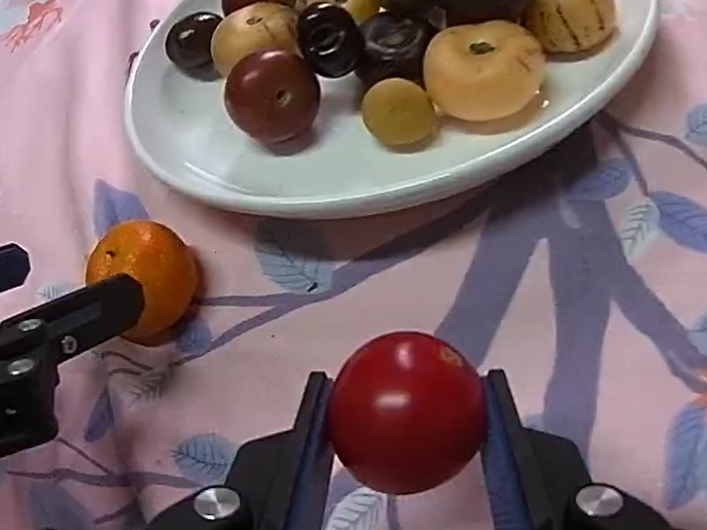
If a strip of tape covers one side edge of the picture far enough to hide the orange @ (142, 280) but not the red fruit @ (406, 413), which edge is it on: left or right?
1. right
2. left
2.
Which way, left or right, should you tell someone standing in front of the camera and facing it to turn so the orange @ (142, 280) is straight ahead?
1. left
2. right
2.
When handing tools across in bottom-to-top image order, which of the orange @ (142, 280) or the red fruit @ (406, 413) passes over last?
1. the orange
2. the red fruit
1.
